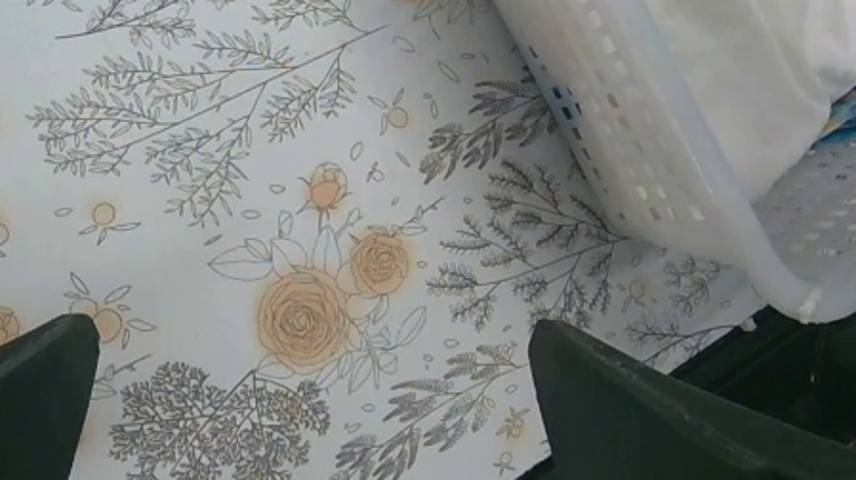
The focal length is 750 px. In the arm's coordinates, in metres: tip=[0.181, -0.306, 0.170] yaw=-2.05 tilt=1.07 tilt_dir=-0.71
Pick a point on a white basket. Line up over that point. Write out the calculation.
White basket: pixel (853, 216)
Where the gripper would land: (167, 347)
Error right in the picture ≈ 0.256 m
Error up in the picture ≈ 0.053 m
Picture right, in the arm's axes = (cos(yaw), sin(yaw)) = (cos(-2.05), sin(-2.05)) = (-0.461, -0.887)
Picture up, in the arm's axes = (-sin(yaw), cos(yaw)) = (0.887, -0.461)
Move = error right × picture right + error up × picture up = 0.256 × (-0.461, -0.887) + 0.053 × (0.887, -0.461) = (-0.071, -0.252) m
New position = tip + move = (0.181, -0.306) + (-0.071, -0.252) = (0.110, -0.558) m
Distance to move = √((-0.071)² + (-0.252)²) = 0.262 m
Lined up to begin with (within 0.02 m)? 0.262 ≥ 0.02, so no
